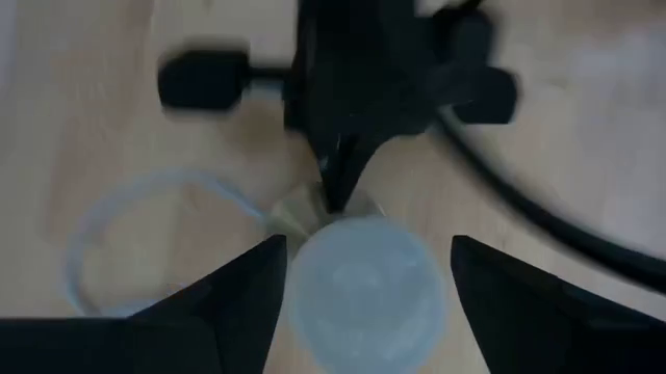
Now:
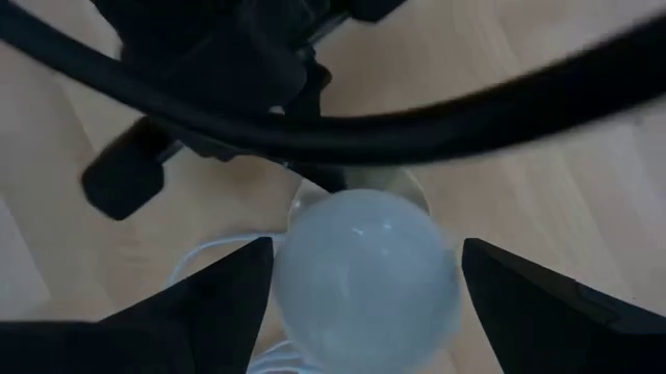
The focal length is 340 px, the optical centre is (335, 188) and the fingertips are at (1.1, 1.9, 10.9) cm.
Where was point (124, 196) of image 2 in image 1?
[188, 94]
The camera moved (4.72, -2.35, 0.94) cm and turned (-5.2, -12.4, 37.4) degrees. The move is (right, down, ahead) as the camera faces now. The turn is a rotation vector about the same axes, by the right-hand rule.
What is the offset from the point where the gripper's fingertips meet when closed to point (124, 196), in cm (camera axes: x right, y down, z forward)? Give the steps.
In image 1: (188, 94)
Lens distortion: small
Without the rotation = (188, 94) rotated by (5.2, 12.4, -37.4) degrees = (229, 152)
Shift in x = 229 - 124 = 105 px
Pixels from centre = 229 - 335 = -106 px
Depth = (focal length * move right - pixels from centre * move ahead) / shift = (340 * 4.72 - (-106) * 0.94) / 105 = (1604.8 - (-99.64)) / 105 = 1704.44 / 105 = 16.2 cm
Right of the camera = (x - centre x) * depth / focal length = (124 - 335) * 16.2 / 340 = -10.1 cm
Down from the camera = (y - centre y) * depth / focal length = (196 - 188) * 16.2 / 340 = 0.4 cm
Offset = (right, down, depth) - fingertips = (-10.1, 0.4, 16.2) - (1.1, 1.9, 10.9) = (-11.2, -1.5, 5.3) cm
Would closing now pinch that exact spot? no
